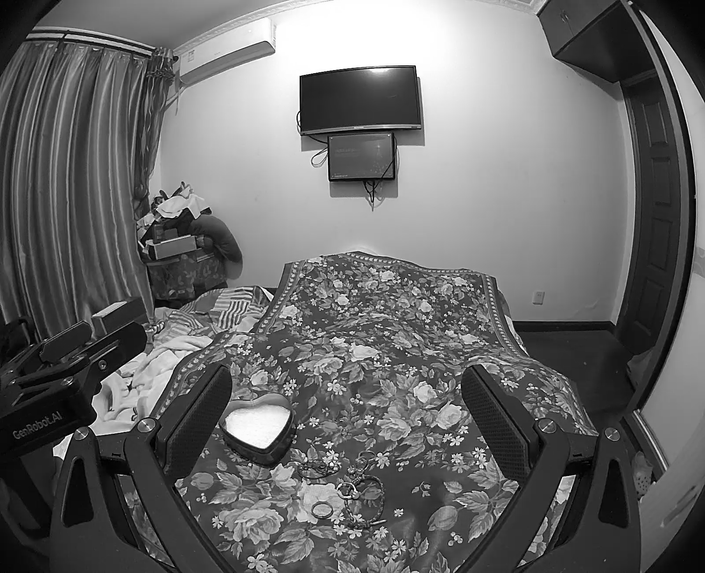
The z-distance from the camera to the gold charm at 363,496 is 22.5 centimetres.
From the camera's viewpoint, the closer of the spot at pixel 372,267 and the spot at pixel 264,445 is the spot at pixel 264,445.
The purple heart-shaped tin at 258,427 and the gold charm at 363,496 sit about 15.1 centimetres from each other.
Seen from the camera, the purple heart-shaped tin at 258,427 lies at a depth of 29.6 centimetres.
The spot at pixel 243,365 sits 44.7 centimetres from the camera.
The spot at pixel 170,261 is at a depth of 146.7 centimetres.
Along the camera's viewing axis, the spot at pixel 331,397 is 36.5 centimetres out.
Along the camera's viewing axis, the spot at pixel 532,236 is 140.1 centimetres out.
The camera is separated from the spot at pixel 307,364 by 42.3 centimetres.
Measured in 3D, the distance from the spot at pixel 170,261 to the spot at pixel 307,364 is 150.4 centimetres.
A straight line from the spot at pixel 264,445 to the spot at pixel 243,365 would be 20.5 centimetres long.
